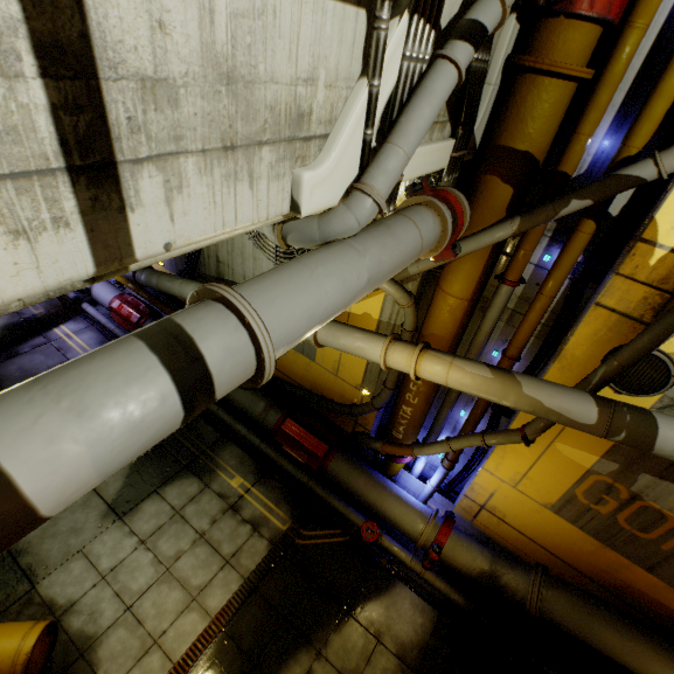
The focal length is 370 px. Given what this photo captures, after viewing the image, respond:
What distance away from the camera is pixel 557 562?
7437mm

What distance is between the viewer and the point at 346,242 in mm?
2735

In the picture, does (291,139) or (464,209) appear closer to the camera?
(291,139)

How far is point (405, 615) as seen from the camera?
7.11 m

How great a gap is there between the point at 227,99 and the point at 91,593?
329 inches

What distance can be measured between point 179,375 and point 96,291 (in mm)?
12614

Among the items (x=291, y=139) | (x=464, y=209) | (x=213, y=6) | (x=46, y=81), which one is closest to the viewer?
(x=46, y=81)

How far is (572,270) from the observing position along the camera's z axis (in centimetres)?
526

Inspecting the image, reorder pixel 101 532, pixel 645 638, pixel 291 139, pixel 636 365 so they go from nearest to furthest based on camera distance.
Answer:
pixel 291 139 → pixel 636 365 → pixel 645 638 → pixel 101 532

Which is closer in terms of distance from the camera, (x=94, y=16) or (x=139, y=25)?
(x=94, y=16)

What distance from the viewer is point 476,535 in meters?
8.30

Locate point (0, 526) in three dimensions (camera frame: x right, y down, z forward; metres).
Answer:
(-1.07, 0.60, 1.25)

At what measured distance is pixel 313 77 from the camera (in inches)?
84.6

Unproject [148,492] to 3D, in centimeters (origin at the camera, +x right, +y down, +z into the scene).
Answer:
(-399, 330, 821)

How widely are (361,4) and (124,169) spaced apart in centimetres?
175

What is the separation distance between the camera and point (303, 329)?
226 cm

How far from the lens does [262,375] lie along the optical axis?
2041 millimetres

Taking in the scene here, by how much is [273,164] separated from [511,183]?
3691 mm

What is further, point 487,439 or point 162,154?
point 487,439

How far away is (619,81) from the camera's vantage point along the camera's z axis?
3879 millimetres

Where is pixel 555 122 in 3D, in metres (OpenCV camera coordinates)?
(2.58, -2.53, 4.24)

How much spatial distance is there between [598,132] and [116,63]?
17.3 ft

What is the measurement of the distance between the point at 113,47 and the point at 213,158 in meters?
0.59
